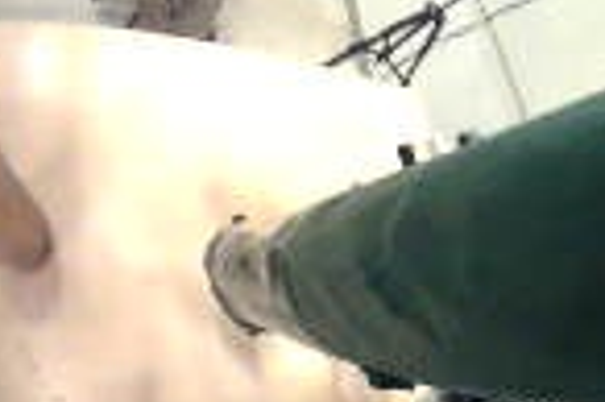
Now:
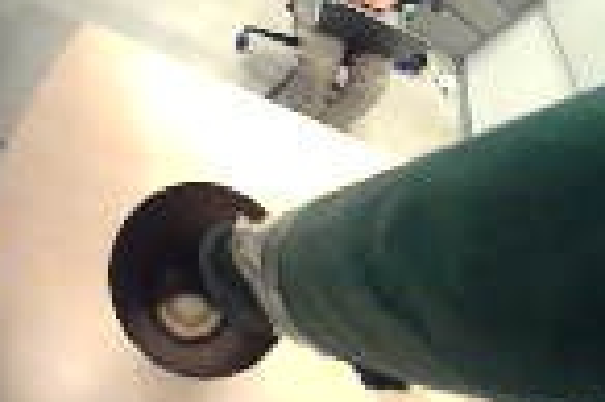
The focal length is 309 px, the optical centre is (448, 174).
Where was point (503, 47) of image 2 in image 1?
out of view
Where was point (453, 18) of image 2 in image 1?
out of view
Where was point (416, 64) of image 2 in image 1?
out of view
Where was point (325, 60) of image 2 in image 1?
out of view
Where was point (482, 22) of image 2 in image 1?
out of view
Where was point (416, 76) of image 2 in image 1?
out of view
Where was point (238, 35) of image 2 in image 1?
out of view
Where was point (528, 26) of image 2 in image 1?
out of view
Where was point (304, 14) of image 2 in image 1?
out of view
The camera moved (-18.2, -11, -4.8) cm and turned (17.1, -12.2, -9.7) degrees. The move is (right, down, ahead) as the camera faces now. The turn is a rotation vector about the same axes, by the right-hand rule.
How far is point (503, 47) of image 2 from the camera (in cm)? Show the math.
Match in image 1: out of view, so can't triangulate
Depth by eye: about 222.1 cm
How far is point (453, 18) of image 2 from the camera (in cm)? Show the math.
Match in image 1: out of view, so can't triangulate
Depth by eye: about 219.6 cm
